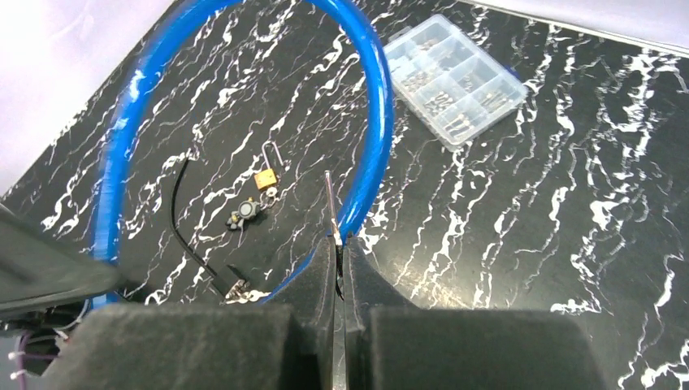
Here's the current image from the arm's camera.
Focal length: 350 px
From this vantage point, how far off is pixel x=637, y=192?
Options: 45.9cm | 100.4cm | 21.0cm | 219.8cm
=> 45.9cm
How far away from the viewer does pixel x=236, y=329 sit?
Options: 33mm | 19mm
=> 33mm
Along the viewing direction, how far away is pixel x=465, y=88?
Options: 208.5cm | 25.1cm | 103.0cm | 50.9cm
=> 50.9cm
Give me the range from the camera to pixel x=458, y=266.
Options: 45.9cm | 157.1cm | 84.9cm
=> 45.9cm
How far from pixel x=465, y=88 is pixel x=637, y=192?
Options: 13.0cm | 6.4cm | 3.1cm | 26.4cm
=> 26.4cm
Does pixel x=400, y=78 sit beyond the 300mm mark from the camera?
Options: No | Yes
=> Yes
